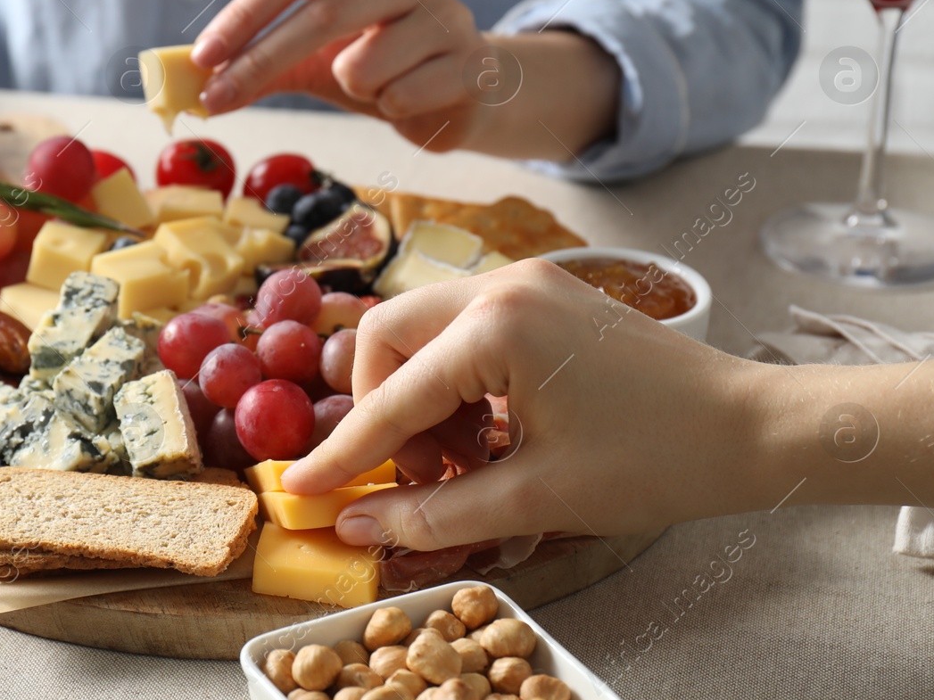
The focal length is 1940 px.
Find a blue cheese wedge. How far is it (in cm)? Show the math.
Position in the image: (71, 323)
Endpoints: (32, 380), (106, 278)
Size in pixels = sqrt((106 - 32)**2 + (380 - 278)**2) = 126 px
Physical size ~ 4.8 cm
Distance = focal length * physical size / size in pixels = 1940 * 4.8 / 126 = 73.9 cm
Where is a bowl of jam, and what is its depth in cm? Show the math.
Position in the image: (642, 284)
Endpoints: (549, 251), (710, 311)
Size in pixels = sqrt((710 - 549)**2 + (311 - 251)**2) = 172 px
Physical size ~ 6.8 cm
Distance = focal length * physical size / size in pixels = 1940 * 6.8 / 172 = 76.7 cm
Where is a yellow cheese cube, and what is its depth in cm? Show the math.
Position in the image: (277, 468)
Endpoints: (244, 475), (396, 473)
Size in pixels = sqrt((396 - 244)**2 + (475 - 473)**2) = 152 px
Physical size ~ 5.2 cm
Distance = focal length * physical size / size in pixels = 1940 * 5.2 / 152 = 66.4 cm
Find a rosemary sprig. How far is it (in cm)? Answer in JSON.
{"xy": [47, 206], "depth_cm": 83.1}
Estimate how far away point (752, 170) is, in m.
0.994
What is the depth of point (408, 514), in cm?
63.7
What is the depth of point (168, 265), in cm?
80.4
